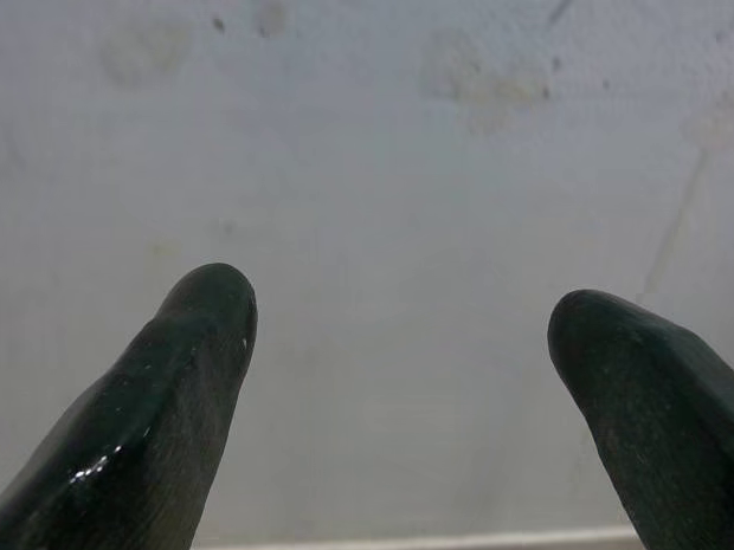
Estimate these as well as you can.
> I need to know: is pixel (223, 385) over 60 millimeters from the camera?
Yes
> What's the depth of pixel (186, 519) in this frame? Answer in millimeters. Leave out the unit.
70
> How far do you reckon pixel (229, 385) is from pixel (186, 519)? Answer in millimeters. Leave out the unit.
22
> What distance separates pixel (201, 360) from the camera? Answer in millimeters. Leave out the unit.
72
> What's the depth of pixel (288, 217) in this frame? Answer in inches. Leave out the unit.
18.6
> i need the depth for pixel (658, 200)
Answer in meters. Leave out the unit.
0.490
